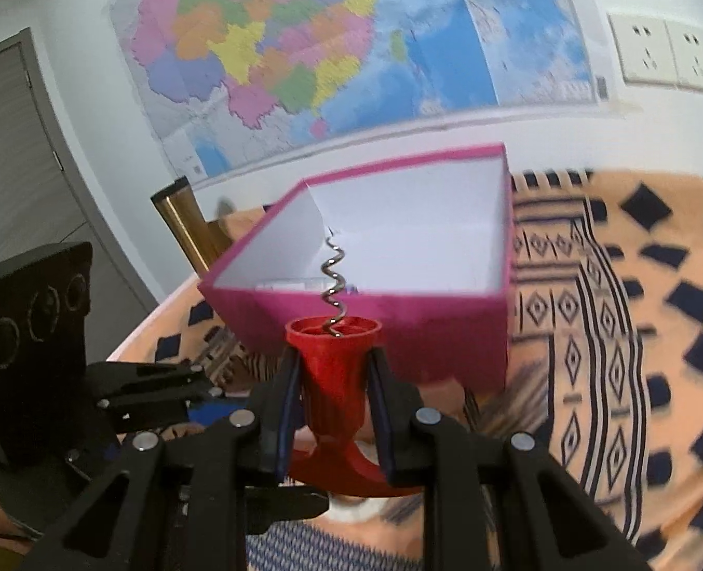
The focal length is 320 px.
Question: How long would a straight line from pixel column 277, row 352 to pixel column 102, row 201 be in meters? No need to be exact.
Answer: About 1.36 meters.

Question: I'm checking: pixel column 358, row 64 further than 0.6 meters from the camera? Answer yes or no.
Answer: No.

Question: What's the range from the camera to pixel column 455, row 140 in meters? No need to be exact.
Answer: About 0.38 meters.

Question: Estimate the distance between the camera and pixel column 102, row 201. I need it in meters. No need to be exact.
Answer: About 1.08 meters.

Question: What distance is there between pixel column 358, row 64 and pixel column 524, row 332 in meters? No need to be exact.
Answer: About 0.38 meters.

Question: Taking depth into account, what's the distance between pixel column 455, row 140 and pixel column 509, row 241 in meters? No need to be exact.
Answer: About 0.25 meters.

Question: Is pixel column 509, row 241 or pixel column 152, row 154 the nearer one?
Answer: Pixel column 509, row 241.

Question: distance camera pixel column 277, row 352
I need it in meters. No need to be exact.
Answer: About 0.33 meters.

